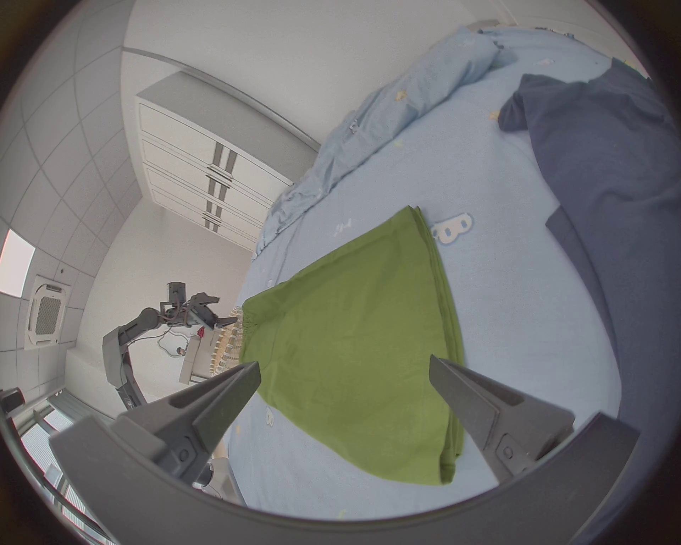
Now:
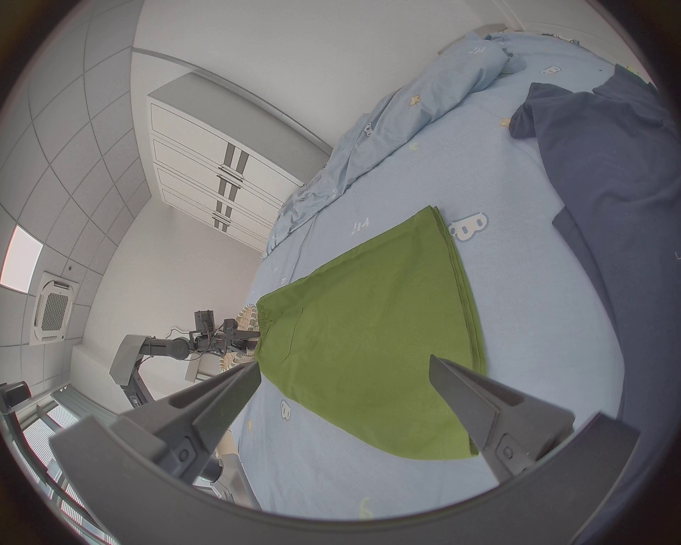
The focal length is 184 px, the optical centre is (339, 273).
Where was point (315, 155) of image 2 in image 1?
[305, 153]
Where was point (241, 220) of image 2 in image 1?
[231, 220]
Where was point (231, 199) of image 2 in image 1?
[221, 199]
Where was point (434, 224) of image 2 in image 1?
[413, 226]
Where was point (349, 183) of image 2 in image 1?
[335, 182]
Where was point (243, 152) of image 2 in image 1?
[231, 151]
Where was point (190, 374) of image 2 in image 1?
[184, 376]
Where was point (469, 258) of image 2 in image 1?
[452, 263]
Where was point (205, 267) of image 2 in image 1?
[196, 268]
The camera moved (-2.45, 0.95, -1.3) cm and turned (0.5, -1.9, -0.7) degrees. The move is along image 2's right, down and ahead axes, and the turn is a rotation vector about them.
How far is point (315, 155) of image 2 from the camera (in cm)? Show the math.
Match in image 1: (305, 153)
Lens distortion: too large to triangulate
Depth by eye ≈ 142.3 cm
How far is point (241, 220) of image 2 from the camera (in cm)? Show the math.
Match in image 1: (231, 220)
Lens distortion: too large to triangulate
Depth by eye ≈ 192.1 cm
